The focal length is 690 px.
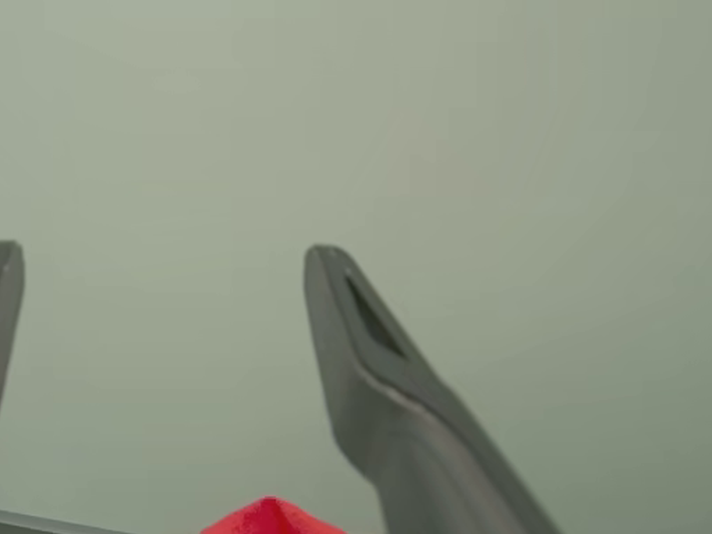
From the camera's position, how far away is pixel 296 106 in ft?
2.011

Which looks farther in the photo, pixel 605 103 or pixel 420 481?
pixel 605 103

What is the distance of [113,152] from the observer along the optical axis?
2.089 ft

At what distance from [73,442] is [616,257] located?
0.586 meters

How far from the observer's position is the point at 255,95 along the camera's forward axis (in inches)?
24.06

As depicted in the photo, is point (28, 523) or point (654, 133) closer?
point (654, 133)

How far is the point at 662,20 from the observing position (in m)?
0.576

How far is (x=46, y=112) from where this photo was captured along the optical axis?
0.626m

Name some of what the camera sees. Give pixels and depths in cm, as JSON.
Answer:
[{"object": "pale wall", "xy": [296, 31], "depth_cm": 59.1}]

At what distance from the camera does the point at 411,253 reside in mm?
652

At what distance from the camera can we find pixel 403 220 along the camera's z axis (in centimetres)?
64.3

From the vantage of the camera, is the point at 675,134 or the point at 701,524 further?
the point at 701,524

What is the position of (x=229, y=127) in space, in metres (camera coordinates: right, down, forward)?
(-0.113, -0.128, 0.623)

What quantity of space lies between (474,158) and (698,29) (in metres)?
0.175

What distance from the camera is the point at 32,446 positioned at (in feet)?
2.536

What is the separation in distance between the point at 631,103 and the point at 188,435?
0.515 meters

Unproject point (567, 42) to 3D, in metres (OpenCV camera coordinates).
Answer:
(0.157, -0.174, 0.585)

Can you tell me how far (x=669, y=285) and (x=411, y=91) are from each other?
25.8 centimetres
